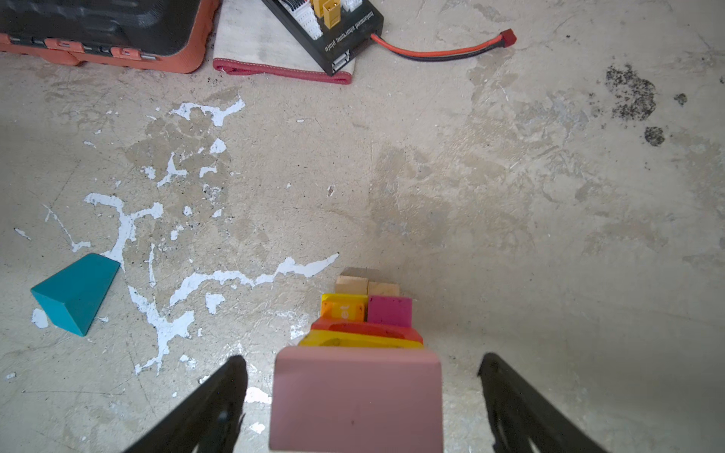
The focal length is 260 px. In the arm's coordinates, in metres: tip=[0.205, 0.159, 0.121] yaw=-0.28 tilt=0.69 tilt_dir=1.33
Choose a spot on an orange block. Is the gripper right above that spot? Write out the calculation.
Orange block: at (343, 312)
Going straight down, the gripper lands at: (358, 370)
Gap right in the image ≈ -0.013 m
Gap up in the image ≈ 0.013 m
Image right, in the arm's axes = (cos(yaw), sin(yaw)) = (cos(-0.28), sin(-0.28)) = (0.961, -0.276)
Image up, in the arm's axes = (-sin(yaw), cos(yaw)) = (0.276, 0.961)
Move = gap right * image right + gap up * image up = -0.013 * (0.961, -0.276) + 0.013 * (0.276, 0.961) = (-0.009, 0.016) m
Goal = tip + move = (0.205, 0.159) + (-0.009, 0.016) = (0.196, 0.175) m
Distance to move = sqrt((-0.009)^2 + 0.016^2) = 0.018 m
Lined up (within 0.02 m)? 0.018 < 0.02, so yes
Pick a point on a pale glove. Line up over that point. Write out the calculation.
Pale glove: at (266, 42)
Going straight down, the gripper lands at: (358, 370)
Gap right in the image ≈ -0.090 m
Gap up in the image ≈ 0.237 m
Image right, in the arm's axes = (cos(yaw), sin(yaw)) = (cos(-0.28), sin(-0.28)) = (0.961, -0.276)
Image up, in the arm's axes = (-sin(yaw), cos(yaw)) = (0.276, 0.961)
Move = gap right * image right + gap up * image up = -0.090 * (0.961, -0.276) + 0.237 * (0.276, 0.961) = (-0.021, 0.253) m
Goal = tip + move = (0.205, 0.159) + (-0.021, 0.253) = (0.184, 0.412) m
Distance to move = sqrt((-0.021)^2 + 0.253^2) = 0.254 m
Lined up before the move (within 0.02 m)? 0.254 >= 0.02, so no
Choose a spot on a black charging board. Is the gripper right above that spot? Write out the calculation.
Black charging board: at (339, 28)
Going straight down, the gripper lands at: (358, 370)
Gap right in the image ≈ -0.020 m
Gap up in the image ≈ 0.236 m
Image right, in the arm's axes = (cos(yaw), sin(yaw)) = (cos(-0.28), sin(-0.28)) = (0.961, -0.276)
Image up, in the arm's axes = (-sin(yaw), cos(yaw)) = (0.276, 0.961)
Move = gap right * image right + gap up * image up = -0.020 * (0.961, -0.276) + 0.236 * (0.276, 0.961) = (0.046, 0.232) m
Goal = tip + move = (0.205, 0.159) + (0.046, 0.232) = (0.251, 0.391) m
Distance to move = sqrt(0.046^2 + 0.232^2) = 0.237 m
Lined up (within 0.02 m)? 0.237 >= 0.02, so no
